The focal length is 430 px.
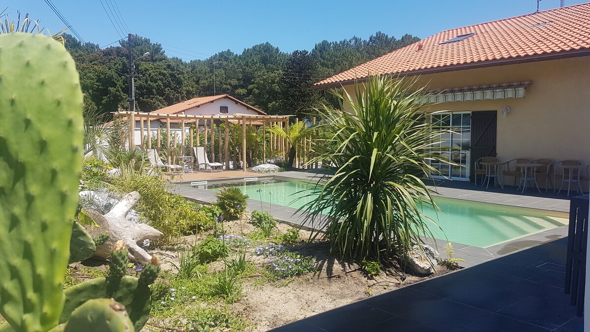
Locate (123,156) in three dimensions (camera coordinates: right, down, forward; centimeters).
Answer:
(-421, -23, 1049)

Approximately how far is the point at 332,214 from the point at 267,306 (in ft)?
5.51

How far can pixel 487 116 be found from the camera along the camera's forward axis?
1330 cm

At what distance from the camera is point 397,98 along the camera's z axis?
210 inches

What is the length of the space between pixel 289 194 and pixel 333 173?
6.76 metres

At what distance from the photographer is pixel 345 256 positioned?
5.10 m

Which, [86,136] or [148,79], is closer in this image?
[86,136]

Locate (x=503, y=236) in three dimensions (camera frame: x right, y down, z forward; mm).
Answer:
(3580, 1217, 7344)

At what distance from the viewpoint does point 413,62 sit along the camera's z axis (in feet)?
50.3

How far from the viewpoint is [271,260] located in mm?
4918

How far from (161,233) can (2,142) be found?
428cm

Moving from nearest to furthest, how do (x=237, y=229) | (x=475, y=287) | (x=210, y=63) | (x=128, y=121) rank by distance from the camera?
(x=475, y=287) → (x=237, y=229) → (x=128, y=121) → (x=210, y=63)

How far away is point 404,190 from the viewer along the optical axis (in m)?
4.79

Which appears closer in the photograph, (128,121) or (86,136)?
(86,136)

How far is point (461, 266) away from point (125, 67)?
47.3 m

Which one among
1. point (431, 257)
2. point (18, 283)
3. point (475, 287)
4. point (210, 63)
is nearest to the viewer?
point (18, 283)

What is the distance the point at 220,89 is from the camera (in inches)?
2040

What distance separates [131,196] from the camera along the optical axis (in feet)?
19.3

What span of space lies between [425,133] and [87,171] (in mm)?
5586

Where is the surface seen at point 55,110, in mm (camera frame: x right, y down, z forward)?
(-871, -202, 1556)

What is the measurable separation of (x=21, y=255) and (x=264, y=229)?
5068mm

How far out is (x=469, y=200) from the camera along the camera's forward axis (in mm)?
10055

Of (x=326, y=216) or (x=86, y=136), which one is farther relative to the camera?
(x=86, y=136)
